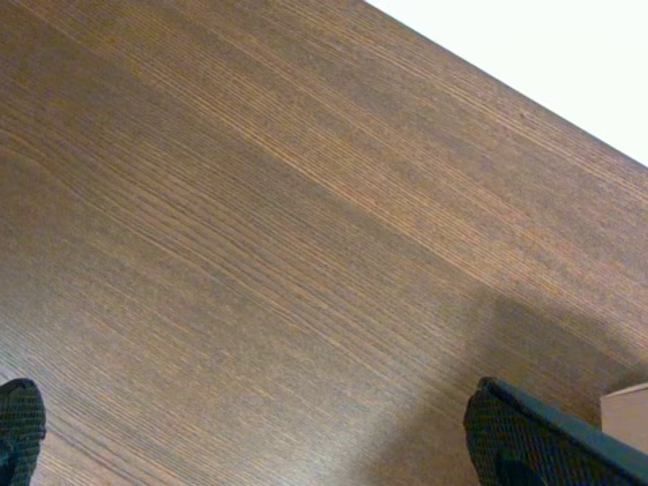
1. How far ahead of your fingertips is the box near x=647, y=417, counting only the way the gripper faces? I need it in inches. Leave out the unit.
6.1
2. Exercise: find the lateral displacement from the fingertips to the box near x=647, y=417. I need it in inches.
right by 10.9
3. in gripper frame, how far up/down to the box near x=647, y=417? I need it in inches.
down by 7.0
